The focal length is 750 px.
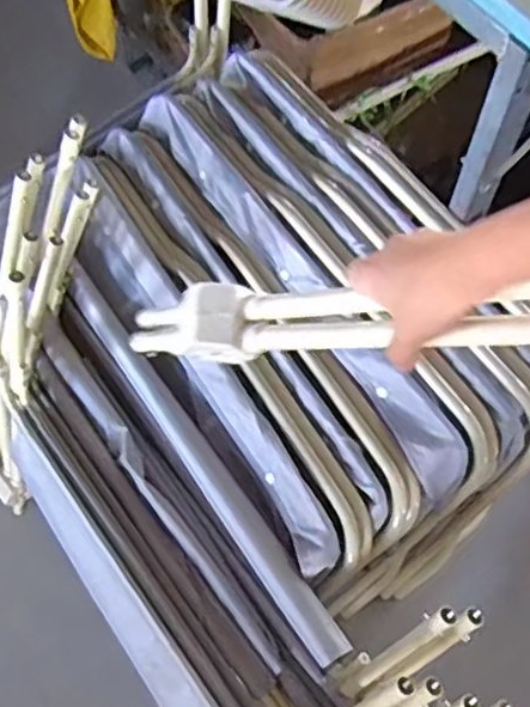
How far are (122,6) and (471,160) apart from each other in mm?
978

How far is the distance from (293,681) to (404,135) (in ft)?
3.619

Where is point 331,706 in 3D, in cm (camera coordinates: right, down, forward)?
(7.9, 41.4, 85.3)

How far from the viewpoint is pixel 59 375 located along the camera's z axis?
1033mm

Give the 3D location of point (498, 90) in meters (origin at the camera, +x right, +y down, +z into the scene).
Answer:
(0.241, -0.271, 0.796)

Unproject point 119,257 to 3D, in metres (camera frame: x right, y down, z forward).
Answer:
(-0.206, -0.134, 1.055)

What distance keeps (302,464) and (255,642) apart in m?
0.222

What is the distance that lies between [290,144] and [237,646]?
0.678 metres

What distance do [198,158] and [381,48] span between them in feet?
1.724

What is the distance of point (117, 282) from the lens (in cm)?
105.4

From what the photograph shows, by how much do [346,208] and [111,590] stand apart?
582 millimetres

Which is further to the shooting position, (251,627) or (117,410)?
(117,410)

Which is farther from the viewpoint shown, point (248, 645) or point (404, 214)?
point (404, 214)

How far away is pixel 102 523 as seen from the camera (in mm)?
922

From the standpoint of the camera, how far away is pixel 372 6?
1.414 metres

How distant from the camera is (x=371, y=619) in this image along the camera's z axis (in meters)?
1.202

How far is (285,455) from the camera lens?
0.902 metres

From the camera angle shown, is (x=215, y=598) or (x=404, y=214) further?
(x=404, y=214)

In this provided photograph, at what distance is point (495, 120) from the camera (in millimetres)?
830

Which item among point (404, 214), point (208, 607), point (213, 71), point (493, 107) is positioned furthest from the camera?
point (213, 71)

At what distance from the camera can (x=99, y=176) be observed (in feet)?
3.557

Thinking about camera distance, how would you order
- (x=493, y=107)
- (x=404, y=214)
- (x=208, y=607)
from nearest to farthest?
(x=493, y=107), (x=208, y=607), (x=404, y=214)

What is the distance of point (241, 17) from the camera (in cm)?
147.8
